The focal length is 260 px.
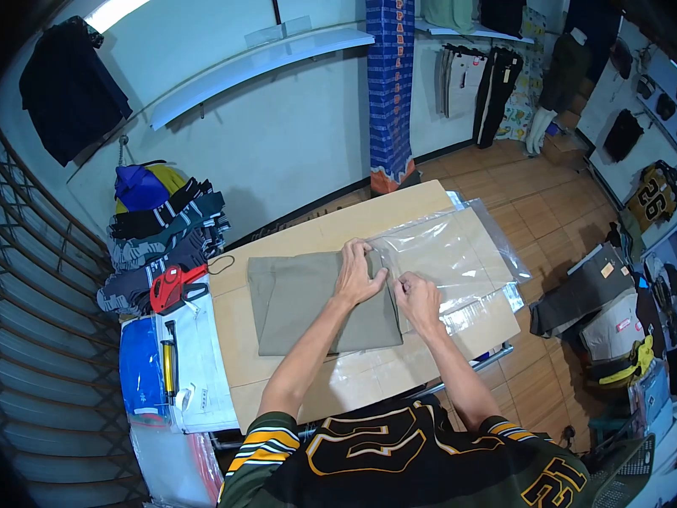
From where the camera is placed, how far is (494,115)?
172.0 centimetres

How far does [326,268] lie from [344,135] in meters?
1.340

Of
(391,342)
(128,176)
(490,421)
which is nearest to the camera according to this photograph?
(490,421)

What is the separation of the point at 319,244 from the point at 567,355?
183.3 centimetres

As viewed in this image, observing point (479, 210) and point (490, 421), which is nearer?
point (490, 421)

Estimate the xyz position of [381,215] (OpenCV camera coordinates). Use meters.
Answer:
(0.120, -0.107, 0.713)

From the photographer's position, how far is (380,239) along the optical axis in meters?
0.669

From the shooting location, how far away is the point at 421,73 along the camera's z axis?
1456mm

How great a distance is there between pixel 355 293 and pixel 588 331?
5.215 feet

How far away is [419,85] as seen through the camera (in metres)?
1.523

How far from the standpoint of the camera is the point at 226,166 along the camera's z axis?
145.1cm

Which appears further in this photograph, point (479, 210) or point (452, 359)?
point (479, 210)

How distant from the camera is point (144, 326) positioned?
667 millimetres

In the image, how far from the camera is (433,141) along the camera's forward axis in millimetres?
1844

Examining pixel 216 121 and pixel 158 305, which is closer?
pixel 158 305

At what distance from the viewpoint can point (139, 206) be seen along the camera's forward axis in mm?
1098

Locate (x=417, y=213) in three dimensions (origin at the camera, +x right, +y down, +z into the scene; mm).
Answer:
(222, -115, 708)

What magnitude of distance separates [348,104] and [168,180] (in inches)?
47.05

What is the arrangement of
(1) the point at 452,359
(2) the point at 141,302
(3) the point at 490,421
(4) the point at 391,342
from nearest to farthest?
(3) the point at 490,421 < (1) the point at 452,359 < (4) the point at 391,342 < (2) the point at 141,302

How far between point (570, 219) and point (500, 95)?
119.4 centimetres

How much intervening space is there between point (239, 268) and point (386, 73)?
4.041 feet

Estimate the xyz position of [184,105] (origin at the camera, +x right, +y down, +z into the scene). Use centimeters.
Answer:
(-79.9, -75.9, 99.3)

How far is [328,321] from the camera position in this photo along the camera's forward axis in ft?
1.690
